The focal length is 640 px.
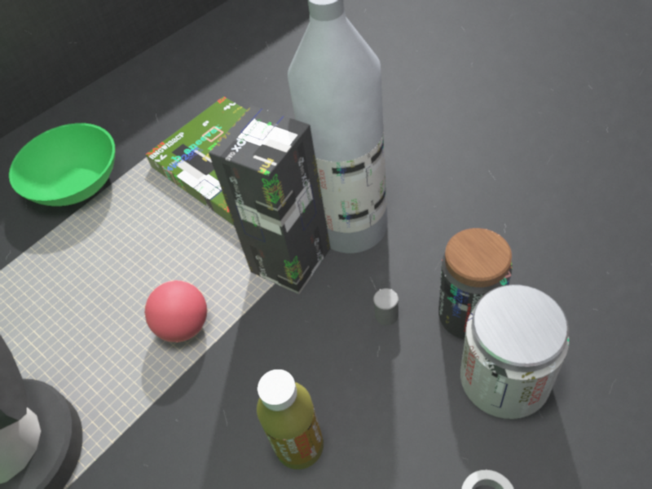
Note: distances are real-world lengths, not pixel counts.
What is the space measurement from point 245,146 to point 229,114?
317 mm

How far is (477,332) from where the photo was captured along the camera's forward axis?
0.551 m

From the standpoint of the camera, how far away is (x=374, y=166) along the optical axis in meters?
0.659

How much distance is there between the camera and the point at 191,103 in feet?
3.127

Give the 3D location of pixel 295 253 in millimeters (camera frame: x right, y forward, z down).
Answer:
(-33, 679, 9)

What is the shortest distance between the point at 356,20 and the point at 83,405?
71.5 cm

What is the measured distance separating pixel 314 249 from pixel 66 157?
41.2cm

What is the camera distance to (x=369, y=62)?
57.5 centimetres

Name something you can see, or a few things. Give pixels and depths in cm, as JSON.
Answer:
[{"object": "cylinder", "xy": [386, 306], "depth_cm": 66.6}, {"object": "box", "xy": [274, 196], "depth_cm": 59.3}, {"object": "bowl", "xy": [63, 165], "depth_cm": 89.2}, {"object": "bottle", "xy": [343, 125], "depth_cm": 59.4}]

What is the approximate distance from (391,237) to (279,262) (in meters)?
0.151

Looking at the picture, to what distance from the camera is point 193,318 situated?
670mm

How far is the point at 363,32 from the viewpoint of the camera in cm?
101.5

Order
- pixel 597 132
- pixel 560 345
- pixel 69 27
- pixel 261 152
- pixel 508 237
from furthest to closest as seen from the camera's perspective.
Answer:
pixel 69 27 > pixel 597 132 > pixel 508 237 > pixel 261 152 > pixel 560 345

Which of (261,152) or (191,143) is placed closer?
(261,152)

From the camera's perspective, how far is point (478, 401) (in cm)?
61.1

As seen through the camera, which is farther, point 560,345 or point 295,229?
point 295,229

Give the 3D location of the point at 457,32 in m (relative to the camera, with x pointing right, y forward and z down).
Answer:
(0.205, 0.990, -0.331)

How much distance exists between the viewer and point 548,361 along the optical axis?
530 millimetres
